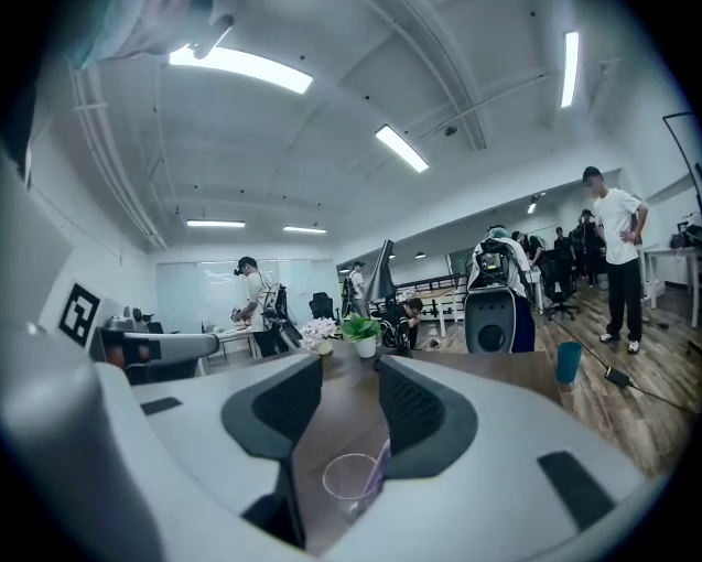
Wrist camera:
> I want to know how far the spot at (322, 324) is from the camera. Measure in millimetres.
Close to 853 mm.
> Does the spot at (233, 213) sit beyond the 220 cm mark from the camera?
Yep.
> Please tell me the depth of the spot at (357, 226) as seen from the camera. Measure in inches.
196.3 in or so.
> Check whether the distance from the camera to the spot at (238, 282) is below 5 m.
Yep.
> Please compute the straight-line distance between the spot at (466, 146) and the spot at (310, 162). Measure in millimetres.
I'd say 3190 mm.
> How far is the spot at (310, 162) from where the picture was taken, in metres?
Depth: 2.848 m.
